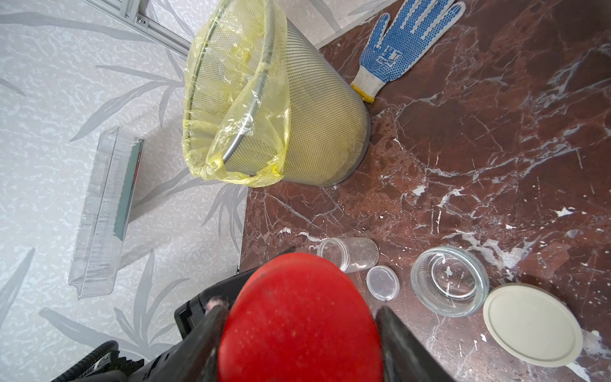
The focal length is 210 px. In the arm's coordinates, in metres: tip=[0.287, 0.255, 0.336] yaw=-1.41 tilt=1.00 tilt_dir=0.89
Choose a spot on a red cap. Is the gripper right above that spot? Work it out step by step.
Red cap: pixel (298, 317)
Where the gripper would land: (299, 314)
Gap right in the image: about 0.017 m
Gap up in the image: about 0.006 m
Image right, in the arm's axes = (cos(yaw), sin(yaw)) = (cos(-1.41), sin(-1.41)) = (0.160, -0.987)
Image up, in the arm's axes = (-sin(yaw), cos(yaw)) = (0.987, 0.160)
Move = gap right * image right + gap up * image up = 0.017 * (0.160, -0.987) + 0.006 * (0.987, 0.160) = (0.009, -0.016) m
Target = tip + move = (0.287, 0.255) + (0.009, -0.016) = (0.296, 0.239) m
Distance to move = sqrt(0.009^2 + (-0.016)^2) = 0.018 m
Lined up (within 0.02 m)? 0.018 < 0.02, so yes
